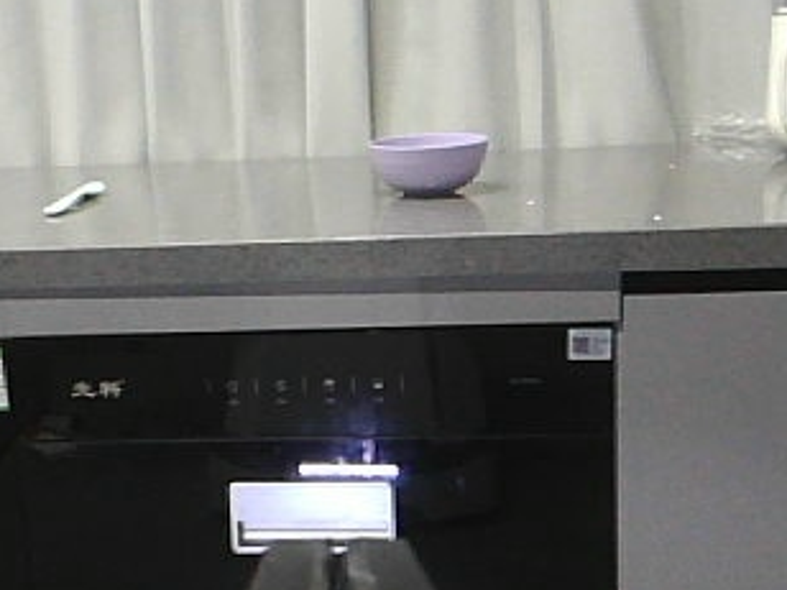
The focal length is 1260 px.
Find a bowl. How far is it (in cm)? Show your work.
Location: (425, 164)
Endpoints: (374, 164), (479, 164)
Apparent size = 479 - 374 = 105 px
Actual size ~ 11.2 cm
Depth = focal length * actual size / apparent size = 1260 * 11.2 / 105 = 134.4 cm
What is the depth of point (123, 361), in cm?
122.9
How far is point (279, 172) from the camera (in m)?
1.619
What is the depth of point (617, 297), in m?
1.155
